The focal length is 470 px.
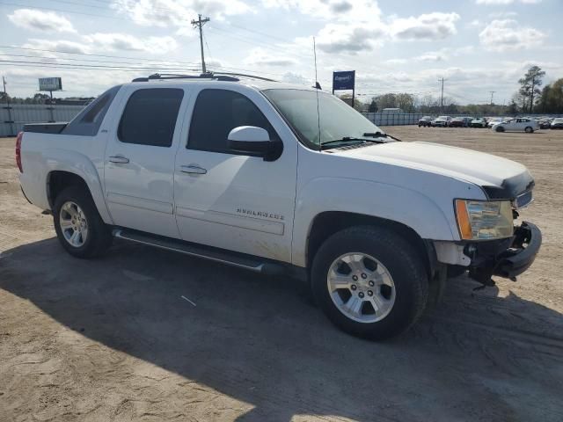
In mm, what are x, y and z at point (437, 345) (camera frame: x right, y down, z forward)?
(1172, 1014, 3537)

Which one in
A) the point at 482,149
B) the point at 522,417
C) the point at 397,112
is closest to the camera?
the point at 522,417

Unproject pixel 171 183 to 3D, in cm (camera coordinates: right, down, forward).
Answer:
(-101, -25, 430)

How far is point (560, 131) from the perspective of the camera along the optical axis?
157ft

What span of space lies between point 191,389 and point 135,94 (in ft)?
10.2

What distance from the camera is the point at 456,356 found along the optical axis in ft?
11.1

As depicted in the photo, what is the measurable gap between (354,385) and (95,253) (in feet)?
11.4

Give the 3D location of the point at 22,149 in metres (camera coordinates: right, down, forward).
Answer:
(-3.07, -0.72, 5.59)

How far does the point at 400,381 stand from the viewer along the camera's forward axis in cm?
307

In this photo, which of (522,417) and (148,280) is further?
(148,280)

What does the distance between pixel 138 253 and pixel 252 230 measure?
2.29 metres

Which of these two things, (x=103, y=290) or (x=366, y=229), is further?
(x=103, y=290)

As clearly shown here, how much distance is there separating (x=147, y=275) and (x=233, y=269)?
899mm

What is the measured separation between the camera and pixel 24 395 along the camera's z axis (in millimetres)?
2895

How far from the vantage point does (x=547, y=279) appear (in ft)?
15.7

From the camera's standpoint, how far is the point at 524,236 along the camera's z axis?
375cm

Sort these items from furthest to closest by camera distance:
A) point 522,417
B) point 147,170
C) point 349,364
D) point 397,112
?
point 397,112 > point 147,170 > point 349,364 > point 522,417

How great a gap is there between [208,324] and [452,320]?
6.68 feet

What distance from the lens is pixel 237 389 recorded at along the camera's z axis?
2.97 metres

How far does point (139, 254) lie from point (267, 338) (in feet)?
8.43

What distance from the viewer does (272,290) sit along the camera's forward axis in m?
4.58

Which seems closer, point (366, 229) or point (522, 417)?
point (522, 417)

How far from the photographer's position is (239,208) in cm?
392
